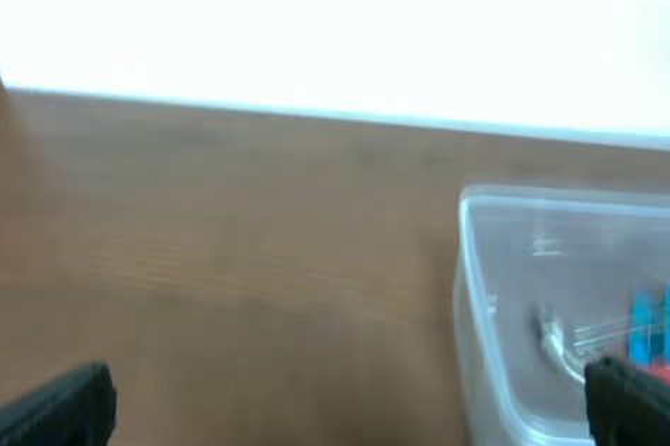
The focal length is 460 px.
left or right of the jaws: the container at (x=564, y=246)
Right
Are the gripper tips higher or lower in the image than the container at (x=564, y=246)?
Lower
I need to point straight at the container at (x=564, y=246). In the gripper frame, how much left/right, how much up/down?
0.153 m right; 0.105 m down
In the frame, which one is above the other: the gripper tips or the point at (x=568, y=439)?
The gripper tips
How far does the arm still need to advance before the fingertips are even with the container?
0.239 m
